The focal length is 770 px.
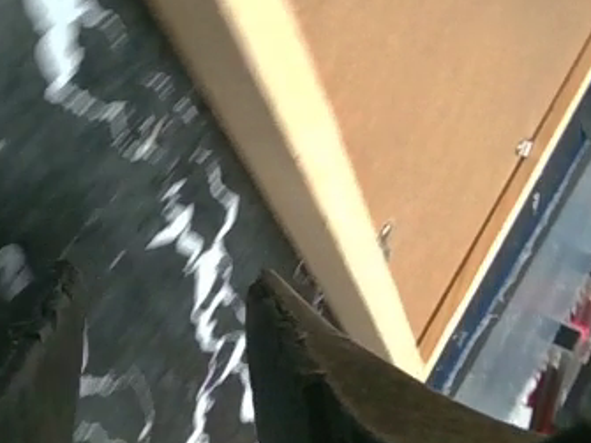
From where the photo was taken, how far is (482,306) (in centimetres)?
53.0

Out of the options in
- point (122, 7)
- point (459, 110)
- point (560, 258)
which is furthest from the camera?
point (560, 258)

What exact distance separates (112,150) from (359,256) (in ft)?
0.35

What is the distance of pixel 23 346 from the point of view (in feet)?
0.31

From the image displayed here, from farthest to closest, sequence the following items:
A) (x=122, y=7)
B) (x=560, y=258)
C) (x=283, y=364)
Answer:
(x=560, y=258) > (x=122, y=7) > (x=283, y=364)

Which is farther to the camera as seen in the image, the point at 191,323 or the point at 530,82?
the point at 530,82

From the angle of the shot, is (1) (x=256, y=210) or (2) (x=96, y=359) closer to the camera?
(2) (x=96, y=359)

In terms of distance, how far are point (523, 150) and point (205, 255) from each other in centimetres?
24.6

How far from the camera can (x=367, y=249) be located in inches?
9.39

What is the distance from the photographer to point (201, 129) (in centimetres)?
17.3

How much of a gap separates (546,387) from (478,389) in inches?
19.34

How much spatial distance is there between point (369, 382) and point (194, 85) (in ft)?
0.30

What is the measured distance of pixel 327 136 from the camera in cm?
18.4

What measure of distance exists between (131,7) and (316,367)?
0.257 ft

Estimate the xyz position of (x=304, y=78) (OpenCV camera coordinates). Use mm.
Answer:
(1, -31, 164)

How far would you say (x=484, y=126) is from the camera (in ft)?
1.09

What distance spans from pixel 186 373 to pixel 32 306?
107mm

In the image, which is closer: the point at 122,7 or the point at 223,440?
the point at 122,7

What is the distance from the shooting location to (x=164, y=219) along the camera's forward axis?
175mm

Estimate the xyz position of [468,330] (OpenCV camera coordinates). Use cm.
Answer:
(11.0, 7.1, 52.5)

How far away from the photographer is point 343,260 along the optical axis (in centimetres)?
23.0

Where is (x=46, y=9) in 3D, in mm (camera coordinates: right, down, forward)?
(-41, -35, 120)

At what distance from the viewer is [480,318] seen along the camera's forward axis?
54.5 centimetres
